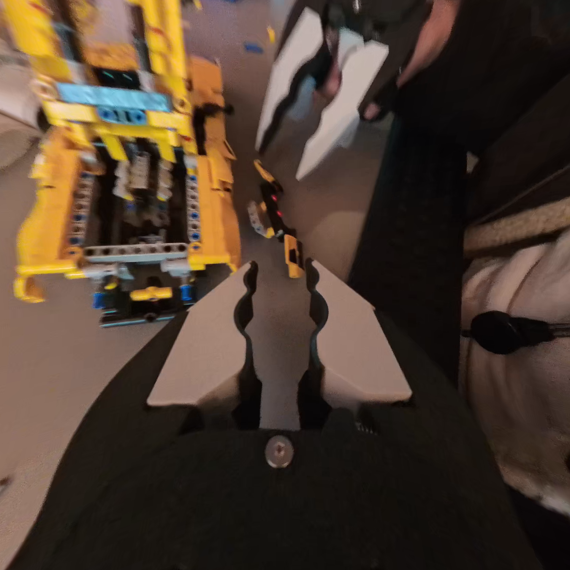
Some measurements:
- closest to cam between the point at column 236, row 154 and the point at column 201, row 181?
- the point at column 201, row 181
- checking depth order, the point at column 563, row 500 or the point at column 381, row 185 nearer the camera?
- the point at column 563, row 500
- How far into the scene is the point at column 489, row 118, counting from the camera?
- 24.6 centimetres
- Straight-line distance, the point at column 381, row 185 to the point at column 236, row 154?
- 15.5 centimetres
- What depth does the camera see the point at column 8, row 404 at?
- 13.6 centimetres
- how far away is the point at column 229, row 174 from the camera in this shot
- 17.6 centimetres
